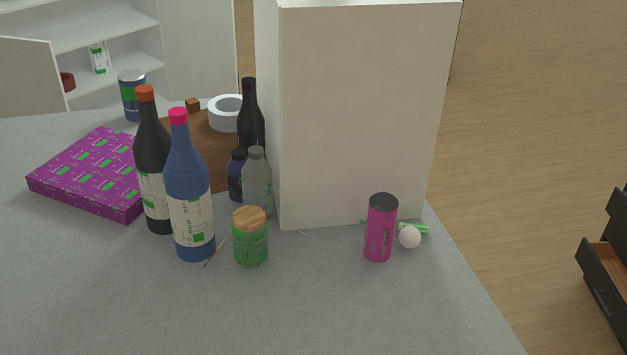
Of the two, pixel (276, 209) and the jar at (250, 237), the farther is pixel (276, 209).
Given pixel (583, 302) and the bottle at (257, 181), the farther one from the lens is pixel (583, 302).
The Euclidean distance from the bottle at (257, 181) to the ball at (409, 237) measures 30.7 centimetres.
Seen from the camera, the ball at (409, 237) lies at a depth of 105.1 centimetres.
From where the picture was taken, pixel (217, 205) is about 116.4 centimetres away.
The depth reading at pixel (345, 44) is 88.6 centimetres.
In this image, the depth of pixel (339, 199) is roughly 108.1 centimetres.
